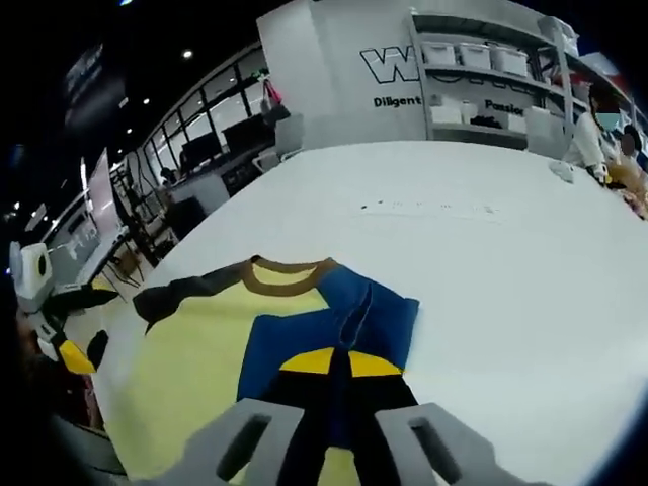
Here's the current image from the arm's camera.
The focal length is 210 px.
Can you tell if the spot at pixel (345, 342) is closer to the camera than the spot at pixel (220, 306)? Format: JSON

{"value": true}

Along the viewing direction, how far away is the spot at pixel (506, 314)? Answer in cm. Format: JSON

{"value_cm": 15.9}

From this vantage point, how far off is the spot at pixel (421, 371)? Answer in cm. Format: JSON

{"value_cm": 14.8}

Give the depth of the spot at pixel (305, 175) relative to the camera. Answer in cm. Format: JSON

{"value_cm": 61.4}

Which is nearer in depth, the spot at pixel (471, 378) or the spot at pixel (280, 316)? Format: JSON

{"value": "spot at pixel (471, 378)"}

Not the pixel distance, the real one: how far is the spot at pixel (471, 378) from the spot at pixel (506, 314)? Answer in cm. Format: JSON

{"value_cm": 8.0}

The spot at pixel (280, 316) is how far from the spot at pixel (345, 342)? Answer in cm. Format: JSON

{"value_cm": 8.1}

